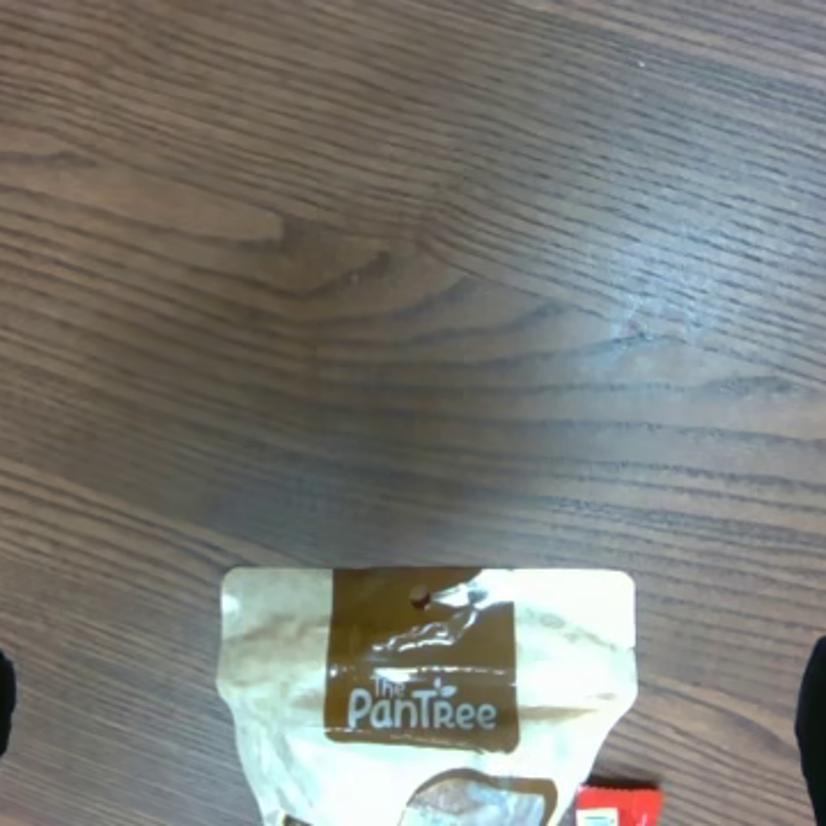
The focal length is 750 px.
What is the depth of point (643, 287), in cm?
26.0
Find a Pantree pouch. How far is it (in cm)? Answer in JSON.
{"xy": [427, 684], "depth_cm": 27.1}
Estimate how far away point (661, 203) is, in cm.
25.5
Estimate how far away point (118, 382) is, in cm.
28.5
